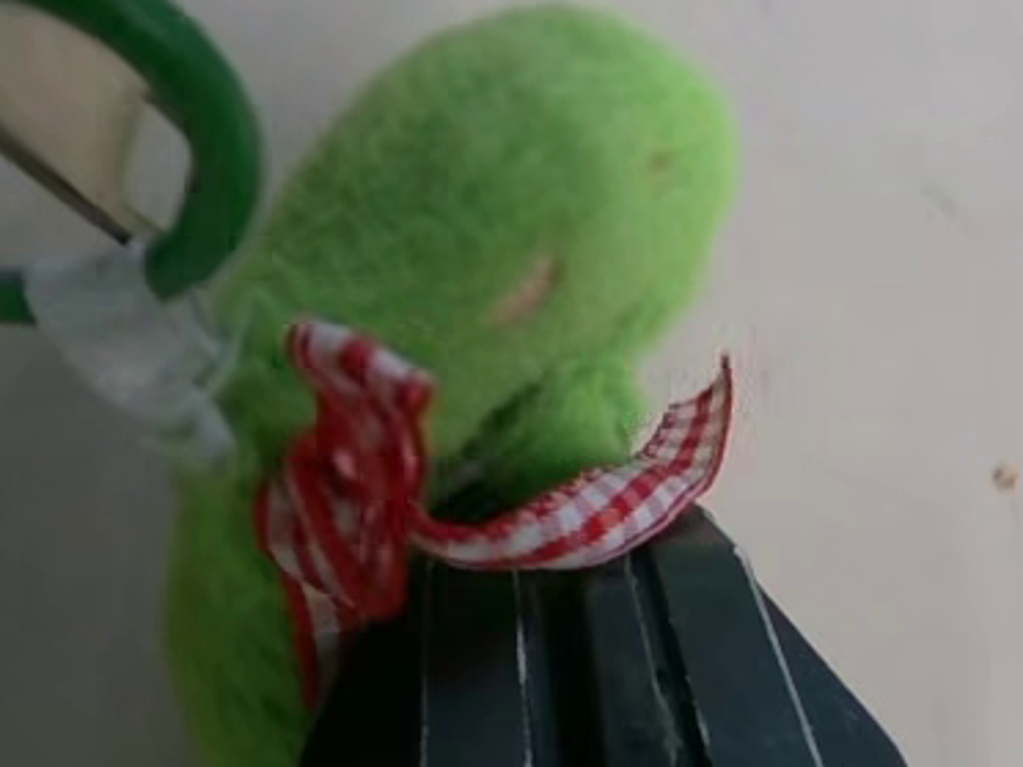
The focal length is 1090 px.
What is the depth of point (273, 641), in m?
0.073
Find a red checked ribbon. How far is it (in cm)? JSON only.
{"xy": [342, 520], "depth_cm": 7.0}
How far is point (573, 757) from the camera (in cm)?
6.6
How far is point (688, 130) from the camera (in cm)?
8.4
